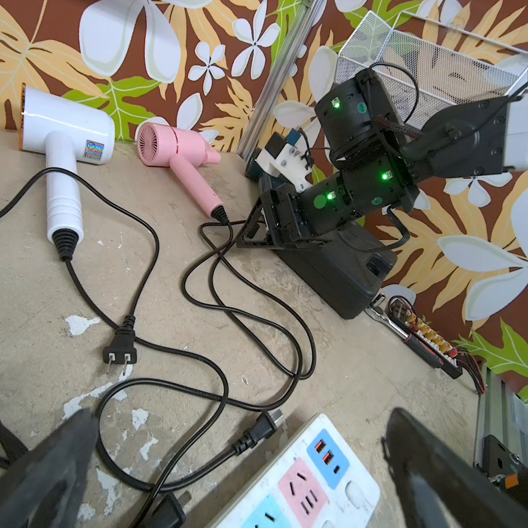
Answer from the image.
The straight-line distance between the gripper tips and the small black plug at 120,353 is 194 mm.
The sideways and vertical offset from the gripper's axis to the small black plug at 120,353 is 107 mm to the left and 94 mm down.
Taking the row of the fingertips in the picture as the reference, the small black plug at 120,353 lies above it.
